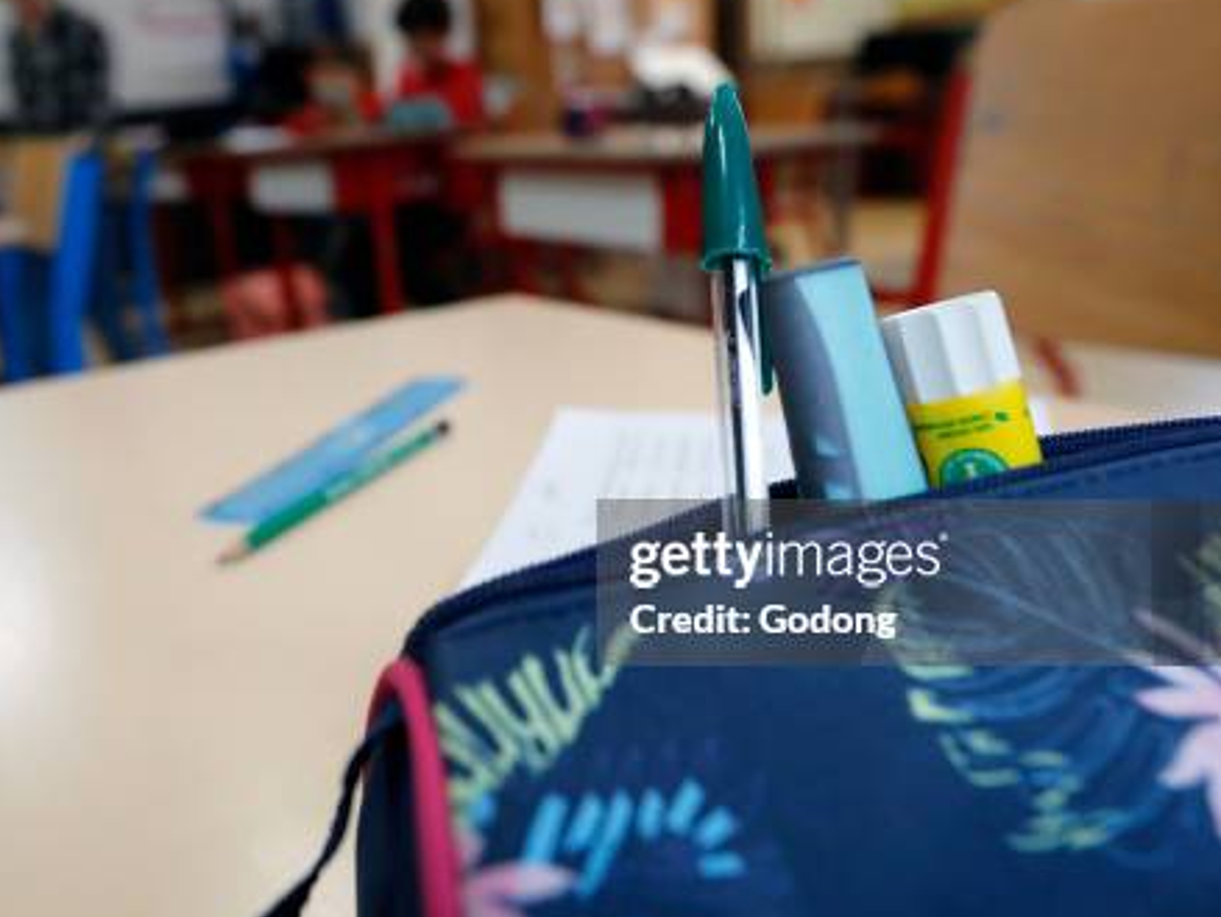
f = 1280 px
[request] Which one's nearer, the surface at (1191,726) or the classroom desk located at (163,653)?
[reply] The surface at (1191,726)
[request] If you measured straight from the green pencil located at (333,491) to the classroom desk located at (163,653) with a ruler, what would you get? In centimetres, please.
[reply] 12.2 centimetres
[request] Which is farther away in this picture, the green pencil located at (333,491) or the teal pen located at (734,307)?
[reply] The green pencil
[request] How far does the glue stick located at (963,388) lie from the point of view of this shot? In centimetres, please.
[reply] 27.1 centimetres
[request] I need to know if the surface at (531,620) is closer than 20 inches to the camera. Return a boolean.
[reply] True
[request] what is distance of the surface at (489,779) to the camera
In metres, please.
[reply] 0.220 metres
